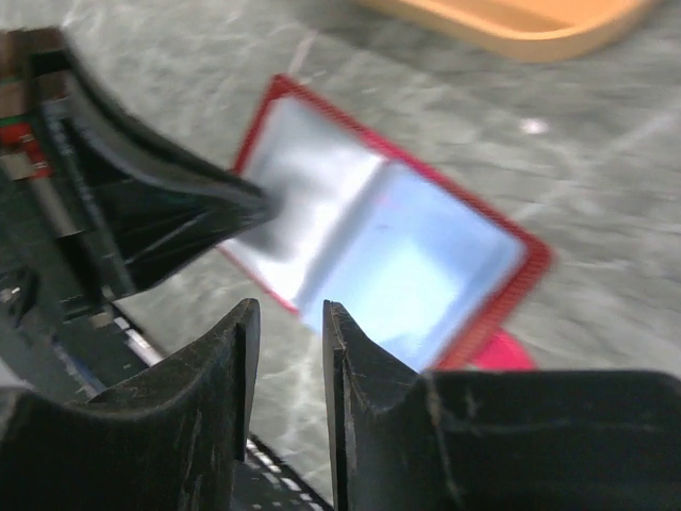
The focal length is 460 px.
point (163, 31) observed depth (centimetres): 27.1
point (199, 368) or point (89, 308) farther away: point (89, 308)
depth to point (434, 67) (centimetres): 21.1
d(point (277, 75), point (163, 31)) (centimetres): 8.8
